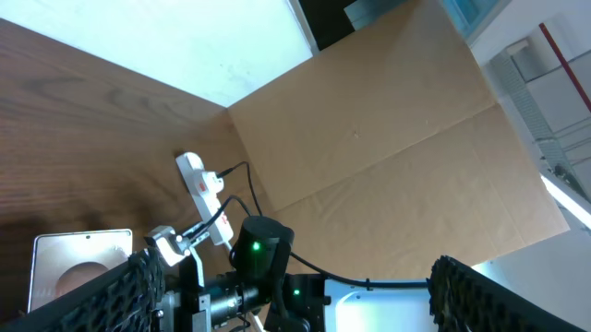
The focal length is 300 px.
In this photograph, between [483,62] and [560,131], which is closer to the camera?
[560,131]

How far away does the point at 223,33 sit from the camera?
2.240ft

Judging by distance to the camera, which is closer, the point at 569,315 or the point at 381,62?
the point at 381,62

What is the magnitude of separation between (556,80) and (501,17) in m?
0.835

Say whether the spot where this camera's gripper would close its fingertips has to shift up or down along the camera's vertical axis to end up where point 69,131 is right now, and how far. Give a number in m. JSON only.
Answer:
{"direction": "up", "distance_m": 0.083}

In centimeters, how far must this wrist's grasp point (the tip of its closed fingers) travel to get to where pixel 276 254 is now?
28.0

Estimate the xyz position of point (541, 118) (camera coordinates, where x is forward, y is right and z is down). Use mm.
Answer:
(2593, 2136, -416)

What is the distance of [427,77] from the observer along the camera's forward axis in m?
0.903

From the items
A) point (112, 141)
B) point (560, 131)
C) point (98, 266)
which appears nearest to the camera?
point (98, 266)

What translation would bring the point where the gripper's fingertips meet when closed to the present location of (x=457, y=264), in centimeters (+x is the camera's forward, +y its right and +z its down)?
(-0.8, 4.8, -0.5)

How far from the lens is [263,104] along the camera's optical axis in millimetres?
1046

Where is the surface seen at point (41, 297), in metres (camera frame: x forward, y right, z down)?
(0.269, -0.232, 0.119)

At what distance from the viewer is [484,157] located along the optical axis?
34.42 inches

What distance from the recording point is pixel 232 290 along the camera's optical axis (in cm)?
35.9

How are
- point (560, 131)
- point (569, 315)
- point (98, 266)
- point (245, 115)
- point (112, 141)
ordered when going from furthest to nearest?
point (569, 315) → point (560, 131) → point (245, 115) → point (112, 141) → point (98, 266)

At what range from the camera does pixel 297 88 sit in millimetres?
1009

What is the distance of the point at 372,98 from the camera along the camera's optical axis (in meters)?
0.946

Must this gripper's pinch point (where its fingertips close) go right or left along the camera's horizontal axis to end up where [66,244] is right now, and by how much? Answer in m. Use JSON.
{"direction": "left", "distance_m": 0.216}

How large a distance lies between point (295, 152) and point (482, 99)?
59.0 centimetres

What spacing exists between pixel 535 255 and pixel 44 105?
11.890 feet

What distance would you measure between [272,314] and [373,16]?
2.978 ft

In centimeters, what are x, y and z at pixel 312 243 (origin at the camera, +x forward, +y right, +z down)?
(102.0, 5.2, 26.5)

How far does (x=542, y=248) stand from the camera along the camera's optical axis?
2763 mm

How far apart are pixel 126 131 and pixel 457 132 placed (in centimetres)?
86.3

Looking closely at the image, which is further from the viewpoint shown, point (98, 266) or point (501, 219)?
point (501, 219)

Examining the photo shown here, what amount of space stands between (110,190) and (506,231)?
0.996 meters

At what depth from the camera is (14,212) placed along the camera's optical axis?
31.7 cm
